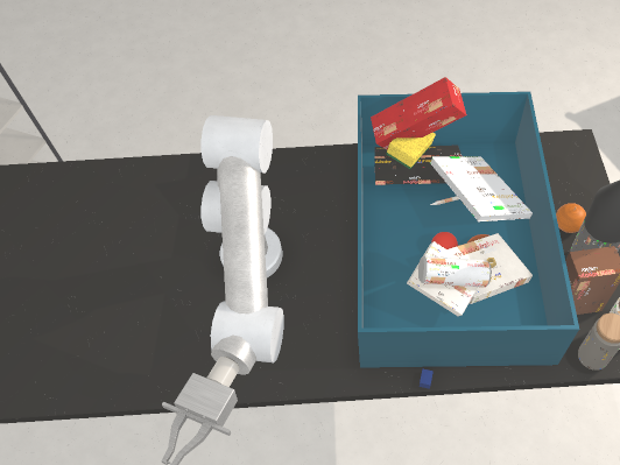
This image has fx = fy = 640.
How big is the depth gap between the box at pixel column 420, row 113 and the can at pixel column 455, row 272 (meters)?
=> 0.19 m
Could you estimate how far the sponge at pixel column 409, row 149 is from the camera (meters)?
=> 1.43 m
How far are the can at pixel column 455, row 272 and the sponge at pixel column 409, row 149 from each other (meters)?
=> 0.35 m
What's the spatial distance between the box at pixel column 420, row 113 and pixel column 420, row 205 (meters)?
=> 0.23 m
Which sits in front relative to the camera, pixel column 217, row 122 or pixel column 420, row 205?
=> Pixel column 217, row 122
